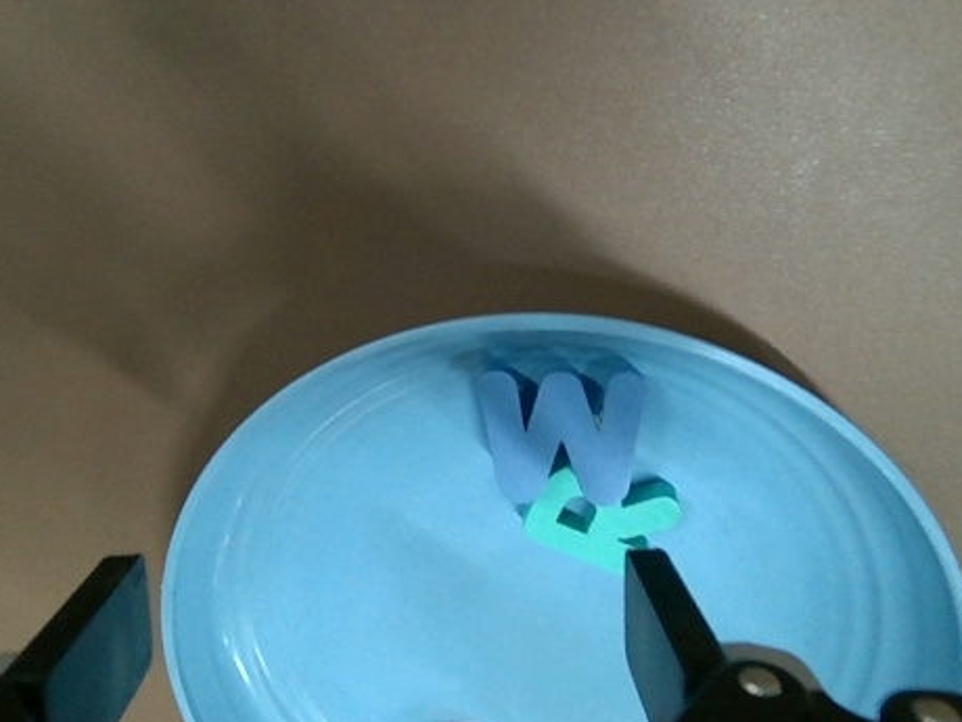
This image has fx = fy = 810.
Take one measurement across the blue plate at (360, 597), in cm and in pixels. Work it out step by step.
Real span ≈ 17.7 cm
Edges: (172, 539), (946, 539)
Span in pixels = 946 - 172 = 774 px
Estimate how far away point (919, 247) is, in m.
0.180
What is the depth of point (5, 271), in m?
0.208
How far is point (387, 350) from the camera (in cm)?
17.8
